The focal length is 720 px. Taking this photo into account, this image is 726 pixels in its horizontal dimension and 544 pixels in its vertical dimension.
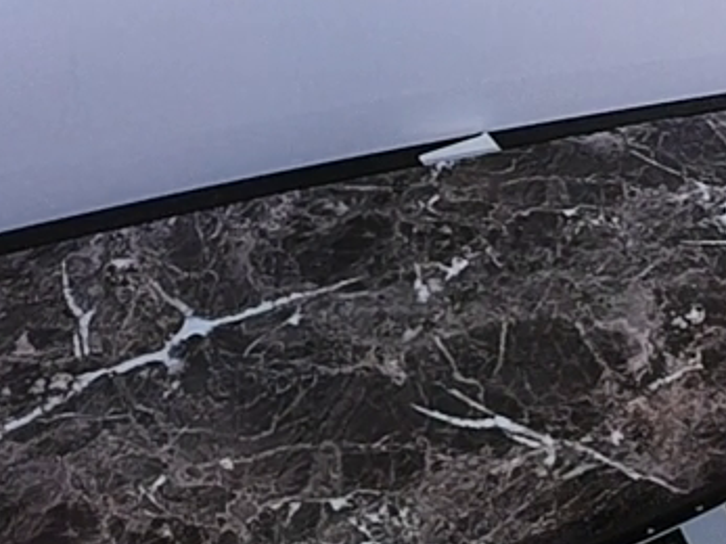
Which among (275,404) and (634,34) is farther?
(634,34)

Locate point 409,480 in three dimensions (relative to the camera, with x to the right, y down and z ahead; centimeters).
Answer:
(2.2, 10.7, 35.9)

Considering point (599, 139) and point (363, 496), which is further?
point (599, 139)

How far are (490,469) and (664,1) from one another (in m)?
0.36

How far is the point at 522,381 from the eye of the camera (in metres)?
0.40

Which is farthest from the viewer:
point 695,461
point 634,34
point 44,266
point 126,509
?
point 634,34

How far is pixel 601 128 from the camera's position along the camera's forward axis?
52.7cm

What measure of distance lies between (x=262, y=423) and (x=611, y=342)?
209mm

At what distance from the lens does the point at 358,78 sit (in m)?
0.46

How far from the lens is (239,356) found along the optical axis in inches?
15.65

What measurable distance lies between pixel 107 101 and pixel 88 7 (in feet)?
0.22

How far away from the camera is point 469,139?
53.1 centimetres

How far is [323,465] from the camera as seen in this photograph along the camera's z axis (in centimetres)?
36.2

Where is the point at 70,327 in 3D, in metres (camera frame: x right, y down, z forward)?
(-0.173, 0.034, 0.401)

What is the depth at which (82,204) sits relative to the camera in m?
0.46

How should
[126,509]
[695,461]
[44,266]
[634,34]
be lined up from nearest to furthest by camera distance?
1. [126,509]
2. [695,461]
3. [44,266]
4. [634,34]

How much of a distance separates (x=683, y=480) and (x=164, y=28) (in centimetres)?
38.5

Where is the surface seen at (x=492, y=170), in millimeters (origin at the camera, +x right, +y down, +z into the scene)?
(90, -71, 491)

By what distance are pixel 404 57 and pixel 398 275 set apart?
143 millimetres

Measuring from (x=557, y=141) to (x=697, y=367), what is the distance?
20.1cm

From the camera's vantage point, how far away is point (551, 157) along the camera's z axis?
504mm

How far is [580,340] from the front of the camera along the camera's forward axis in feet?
1.35

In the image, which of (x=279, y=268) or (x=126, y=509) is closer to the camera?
(x=126, y=509)
